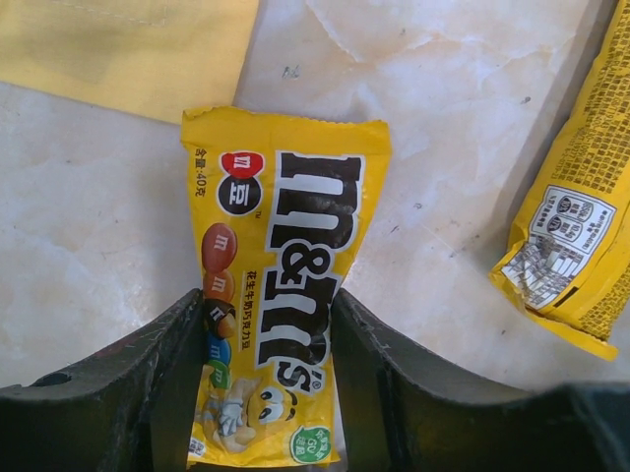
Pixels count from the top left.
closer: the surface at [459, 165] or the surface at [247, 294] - The surface at [247, 294]
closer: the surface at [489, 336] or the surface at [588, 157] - The surface at [588, 157]
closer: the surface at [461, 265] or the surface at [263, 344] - The surface at [263, 344]
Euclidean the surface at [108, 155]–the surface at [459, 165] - 4.8 in
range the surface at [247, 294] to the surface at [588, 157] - 4.7 in
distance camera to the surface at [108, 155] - 5.3 in
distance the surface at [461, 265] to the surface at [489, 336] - 1.3 in
